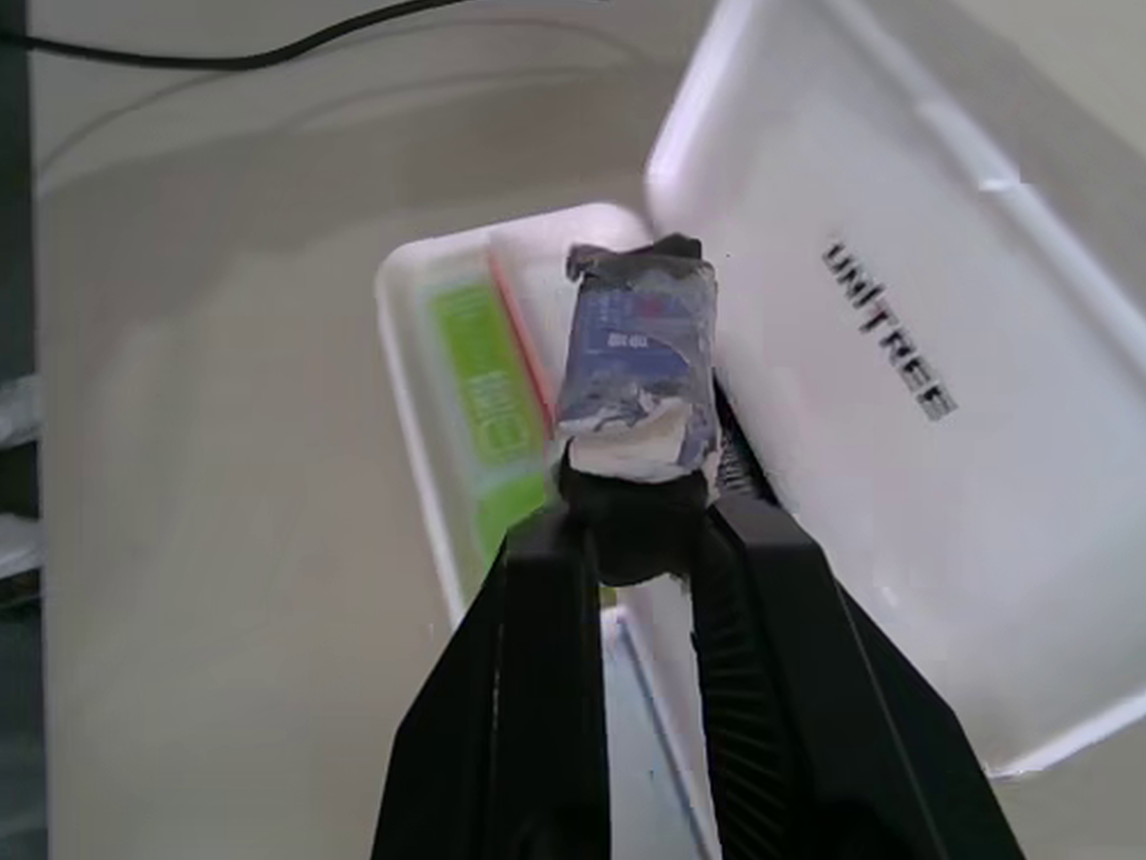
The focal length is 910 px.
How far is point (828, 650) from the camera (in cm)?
6.9
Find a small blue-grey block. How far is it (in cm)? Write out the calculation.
Position in the image: (636, 352)
Endpoints: (567, 366), (712, 362)
Size in pixels = sqrt((712 - 567)**2 + (366 - 362)**2) = 145 px
Actual size ~ 1.6 cm
Distance from the camera = focal length * actual size / size in pixels = 910 * 1.6 / 145 = 10.0 cm
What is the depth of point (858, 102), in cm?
20.1
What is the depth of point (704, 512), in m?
0.093
